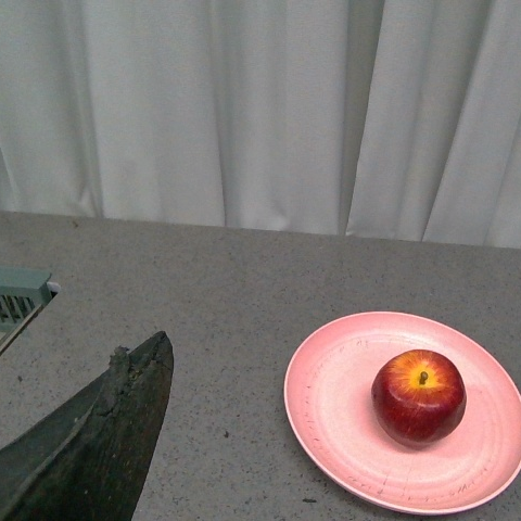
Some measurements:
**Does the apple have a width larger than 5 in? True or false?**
false

